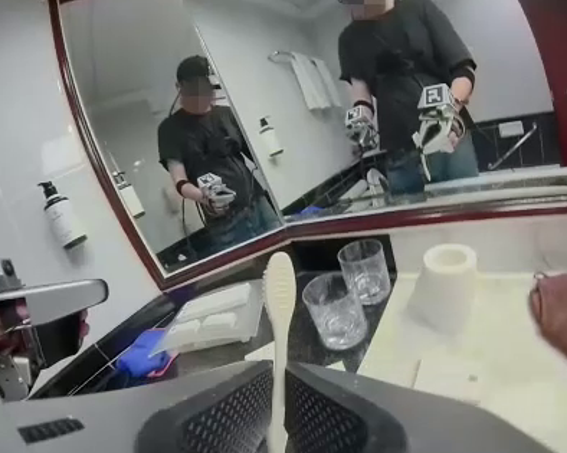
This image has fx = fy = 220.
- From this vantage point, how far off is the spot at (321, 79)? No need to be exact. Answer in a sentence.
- The depth of the spot at (321, 79) is 1.29 metres.
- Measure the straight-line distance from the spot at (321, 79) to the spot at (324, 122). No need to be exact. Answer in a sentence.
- The distance of the spot at (321, 79) from the spot at (324, 122) is about 0.30 metres.
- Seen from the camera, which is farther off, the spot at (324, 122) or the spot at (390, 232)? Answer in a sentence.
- Seen from the camera, of the spot at (324, 122) and the spot at (390, 232) the further one is the spot at (324, 122).
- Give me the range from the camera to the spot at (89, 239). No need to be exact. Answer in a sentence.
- Along the camera's viewing axis, the spot at (89, 239) is 0.43 metres out.
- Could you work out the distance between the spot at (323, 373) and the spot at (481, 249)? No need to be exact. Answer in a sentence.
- Measured point to point, the spot at (323, 373) and the spot at (481, 249) are 0.34 metres apart.
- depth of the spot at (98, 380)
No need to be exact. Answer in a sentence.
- In camera coordinates, the spot at (98, 380) has a depth of 0.36 metres.
